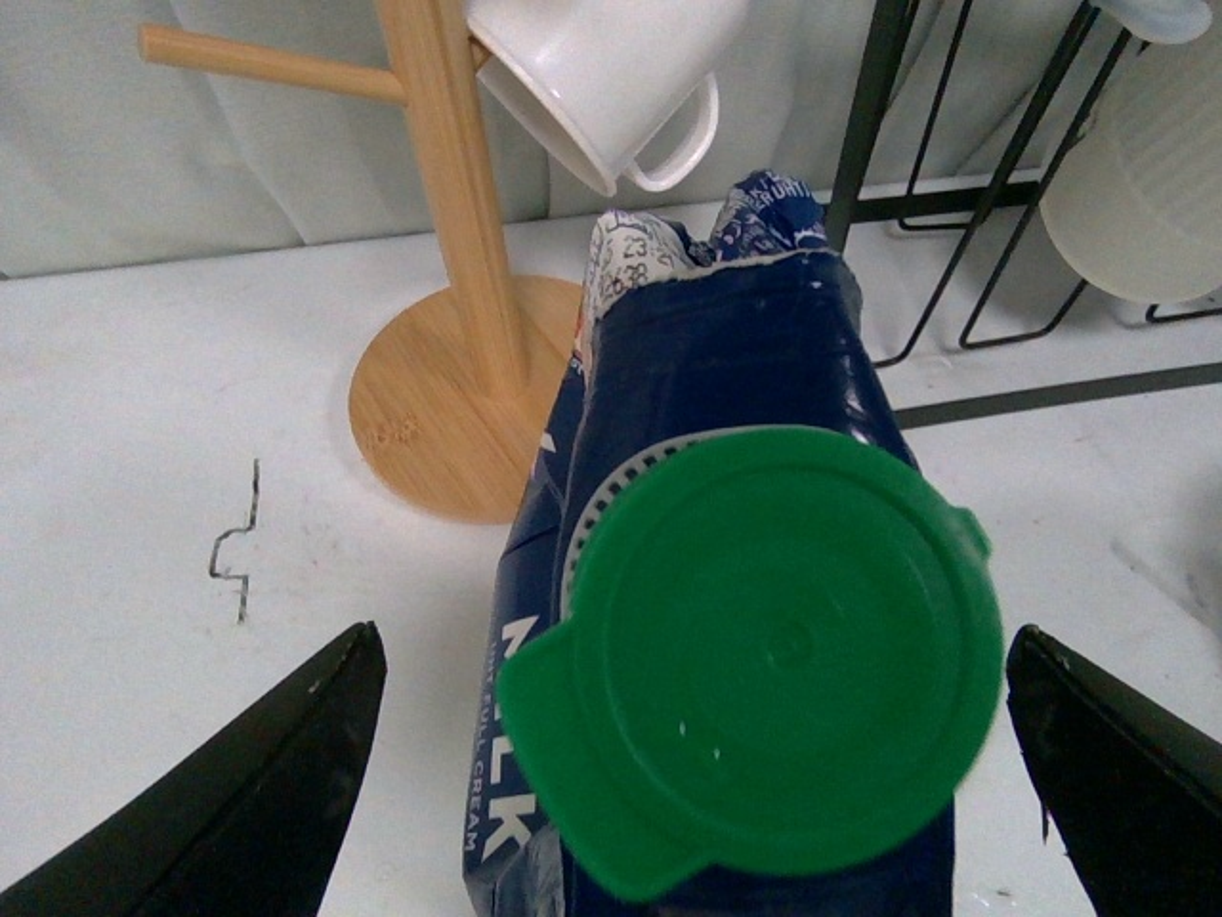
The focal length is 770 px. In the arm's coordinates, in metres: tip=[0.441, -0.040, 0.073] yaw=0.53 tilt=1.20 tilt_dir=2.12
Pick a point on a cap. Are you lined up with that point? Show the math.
Cap: pixel (764, 660)
Where the gripper would land if lowered vertically: (645, 872)
Gap right in the image: about 0.002 m
Gap up in the image: about -0.024 m (as if seen from straight overhead; perspective puts the point's pixel above the landing spot)
Image right, in the arm's axes = (cos(yaw), sin(yaw)) = (cos(0.53), sin(0.53)) = (0.863, 0.506)
Image up, in the arm's axes = (-sin(yaw), cos(yaw)) = (-0.506, 0.863)
Move = gap right * image right + gap up * image up = 0.002 * (0.863, 0.506) + (-0.024) * (-0.506, 0.863) = (0.014, -0.020) m
New position = tip + move = (0.441, -0.040) + (0.014, -0.020) = (0.455, -0.060) m
Length of the move = sqrt(0.014^2 + (-0.020)^2) = 0.024 m
Lined up (within 0.02 m)? 0.024 >= 0.02, so no
